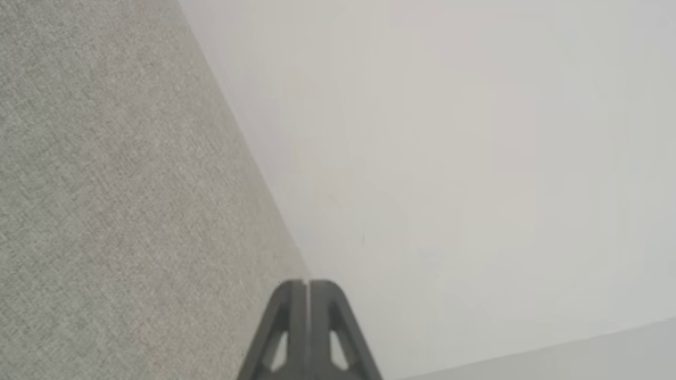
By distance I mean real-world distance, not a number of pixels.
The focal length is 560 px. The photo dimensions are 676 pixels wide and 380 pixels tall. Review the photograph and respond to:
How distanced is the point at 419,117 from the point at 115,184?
17.24 inches

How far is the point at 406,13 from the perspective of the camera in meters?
0.590

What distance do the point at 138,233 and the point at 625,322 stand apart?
67.5cm

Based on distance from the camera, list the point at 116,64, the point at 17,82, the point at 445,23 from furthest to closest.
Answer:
1. the point at 445,23
2. the point at 116,64
3. the point at 17,82

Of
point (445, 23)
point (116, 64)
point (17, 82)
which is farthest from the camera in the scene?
point (445, 23)

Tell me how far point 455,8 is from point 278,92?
0.211 metres

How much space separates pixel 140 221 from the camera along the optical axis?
0.267m

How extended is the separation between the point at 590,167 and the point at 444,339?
30.6cm

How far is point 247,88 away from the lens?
641mm

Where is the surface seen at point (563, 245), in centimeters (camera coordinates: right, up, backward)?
(27.3, -6.7, -68.9)

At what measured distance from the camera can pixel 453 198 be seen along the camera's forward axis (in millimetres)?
682

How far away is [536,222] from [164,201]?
509mm

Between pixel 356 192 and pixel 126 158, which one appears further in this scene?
pixel 356 192

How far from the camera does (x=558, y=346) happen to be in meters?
0.768

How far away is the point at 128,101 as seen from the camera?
0.292 metres

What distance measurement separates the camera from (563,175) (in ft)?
2.128

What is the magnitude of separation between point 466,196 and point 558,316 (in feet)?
0.714

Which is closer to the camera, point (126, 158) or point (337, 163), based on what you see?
point (126, 158)

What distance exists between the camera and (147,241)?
265 millimetres

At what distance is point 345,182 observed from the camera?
0.688 m

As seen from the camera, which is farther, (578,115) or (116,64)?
(578,115)

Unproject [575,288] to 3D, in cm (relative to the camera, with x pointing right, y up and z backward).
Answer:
(29.9, -12.5, -71.6)

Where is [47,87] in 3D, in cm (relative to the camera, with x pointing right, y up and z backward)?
(-12.5, 4.4, -23.5)
